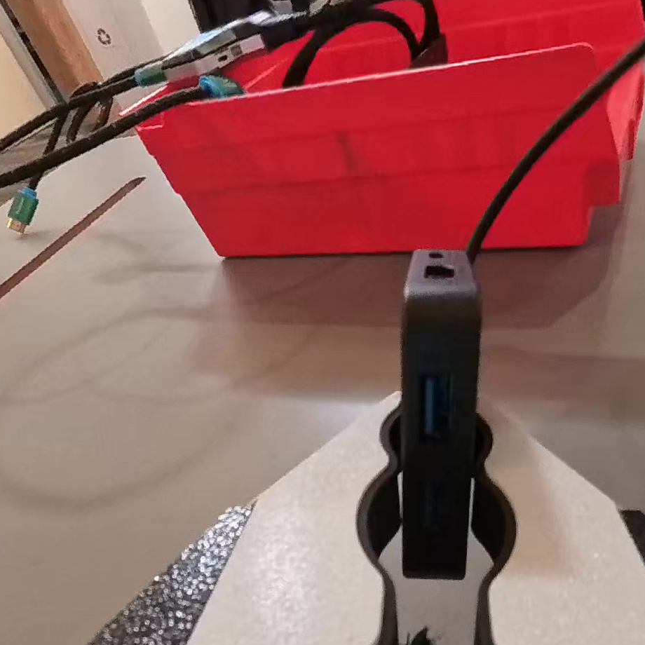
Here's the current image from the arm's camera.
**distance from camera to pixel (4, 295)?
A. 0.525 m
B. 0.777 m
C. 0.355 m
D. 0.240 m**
A

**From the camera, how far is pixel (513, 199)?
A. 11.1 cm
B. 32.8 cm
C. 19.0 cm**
B

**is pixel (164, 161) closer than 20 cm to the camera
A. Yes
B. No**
B

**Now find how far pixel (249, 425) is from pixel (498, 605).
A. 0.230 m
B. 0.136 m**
A

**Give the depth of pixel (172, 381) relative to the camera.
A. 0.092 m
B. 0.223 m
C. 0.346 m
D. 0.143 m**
C

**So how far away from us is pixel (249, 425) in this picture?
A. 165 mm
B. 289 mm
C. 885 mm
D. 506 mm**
B

